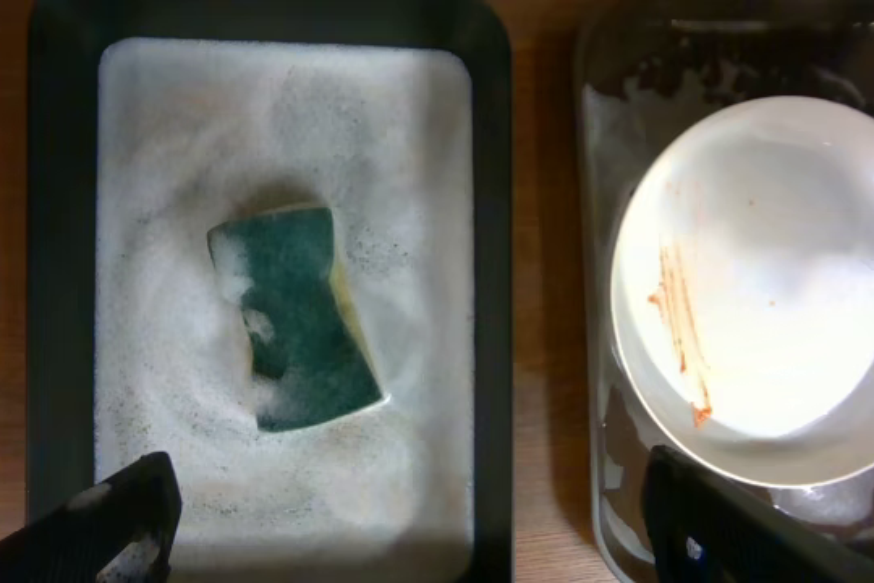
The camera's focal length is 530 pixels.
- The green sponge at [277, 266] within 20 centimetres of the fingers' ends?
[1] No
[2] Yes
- 2
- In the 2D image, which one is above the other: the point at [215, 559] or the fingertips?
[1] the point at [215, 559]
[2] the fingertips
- 2
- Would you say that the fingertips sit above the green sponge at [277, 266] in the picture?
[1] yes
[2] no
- 2
